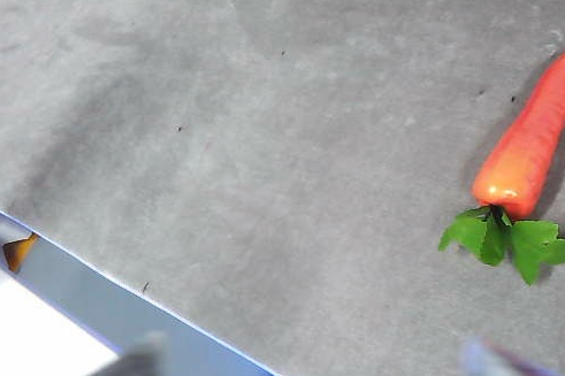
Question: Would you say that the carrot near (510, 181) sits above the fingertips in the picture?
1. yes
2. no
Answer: 1

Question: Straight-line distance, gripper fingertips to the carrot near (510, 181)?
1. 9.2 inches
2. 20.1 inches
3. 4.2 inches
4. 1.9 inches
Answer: 1

